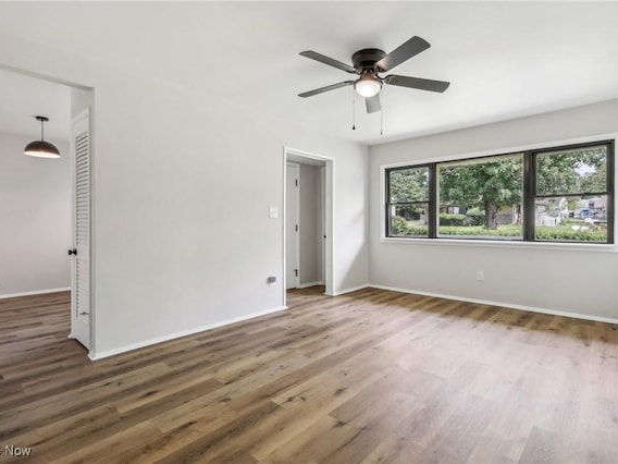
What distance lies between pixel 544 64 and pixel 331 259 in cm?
347

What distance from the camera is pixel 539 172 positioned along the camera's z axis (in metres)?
4.08

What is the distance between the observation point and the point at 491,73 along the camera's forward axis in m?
2.93

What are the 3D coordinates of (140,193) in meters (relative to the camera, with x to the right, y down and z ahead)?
(-1.53, -0.35, 3.05)

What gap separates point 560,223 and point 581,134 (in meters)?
1.06

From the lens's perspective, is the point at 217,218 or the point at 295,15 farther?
the point at 217,218

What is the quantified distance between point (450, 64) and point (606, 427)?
275cm

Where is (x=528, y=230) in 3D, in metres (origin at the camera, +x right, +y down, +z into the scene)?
(2.84, -0.02, 4.16)

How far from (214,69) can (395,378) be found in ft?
9.74

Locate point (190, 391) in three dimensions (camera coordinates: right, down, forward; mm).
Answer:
(-804, 1089, 2274)

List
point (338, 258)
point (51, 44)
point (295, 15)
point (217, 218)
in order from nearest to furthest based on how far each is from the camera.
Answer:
point (295, 15), point (51, 44), point (217, 218), point (338, 258)

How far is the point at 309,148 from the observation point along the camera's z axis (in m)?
4.67

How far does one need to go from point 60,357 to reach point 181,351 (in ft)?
3.22

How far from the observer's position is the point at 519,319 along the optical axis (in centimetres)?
377

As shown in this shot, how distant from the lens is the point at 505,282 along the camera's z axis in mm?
4327

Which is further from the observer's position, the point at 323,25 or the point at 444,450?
the point at 323,25

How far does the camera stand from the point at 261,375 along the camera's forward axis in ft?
8.21

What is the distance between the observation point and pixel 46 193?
5.54m

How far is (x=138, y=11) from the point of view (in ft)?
7.10

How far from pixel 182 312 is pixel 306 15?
2.82m

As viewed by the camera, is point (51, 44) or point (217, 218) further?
point (217, 218)

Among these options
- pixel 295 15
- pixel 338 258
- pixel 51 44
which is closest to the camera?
pixel 295 15

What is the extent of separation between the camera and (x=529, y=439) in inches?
67.5
